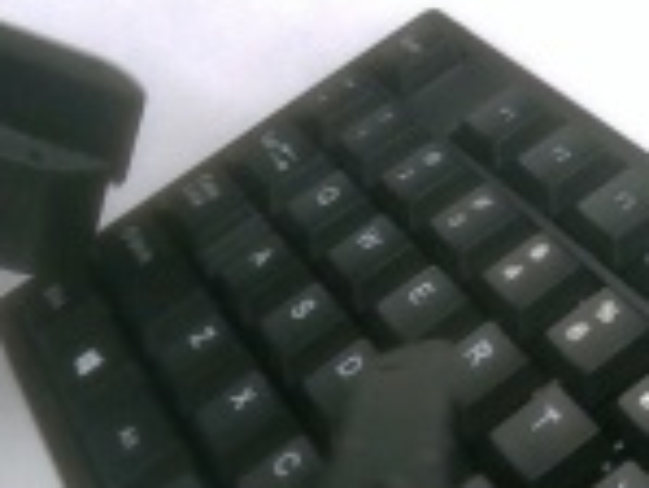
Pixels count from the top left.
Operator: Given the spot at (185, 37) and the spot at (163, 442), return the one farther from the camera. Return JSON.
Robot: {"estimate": "spot at (185, 37)"}
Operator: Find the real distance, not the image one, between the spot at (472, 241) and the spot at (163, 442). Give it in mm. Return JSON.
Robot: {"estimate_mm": 68}
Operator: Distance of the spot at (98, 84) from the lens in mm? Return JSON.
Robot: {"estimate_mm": 201}
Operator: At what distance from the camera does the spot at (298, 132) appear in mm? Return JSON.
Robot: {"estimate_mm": 222}
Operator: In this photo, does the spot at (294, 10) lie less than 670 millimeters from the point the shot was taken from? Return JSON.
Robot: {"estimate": true}
